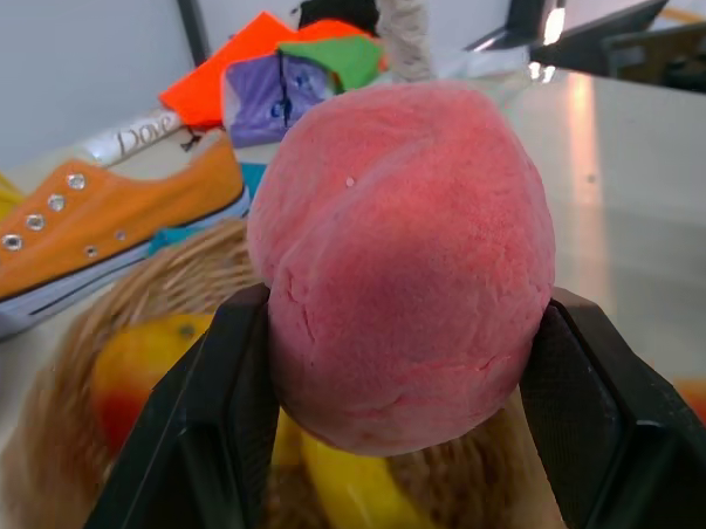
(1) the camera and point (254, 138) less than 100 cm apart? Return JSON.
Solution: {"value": true}
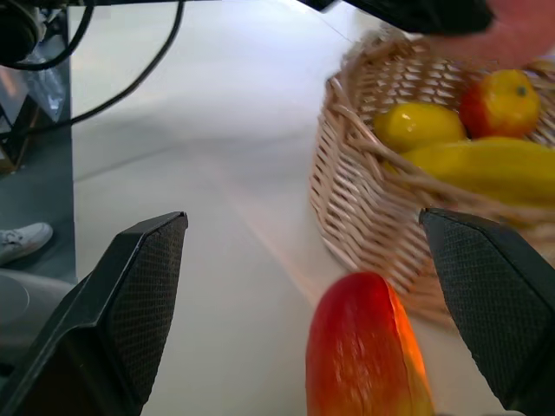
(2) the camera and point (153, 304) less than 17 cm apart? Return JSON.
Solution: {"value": true}
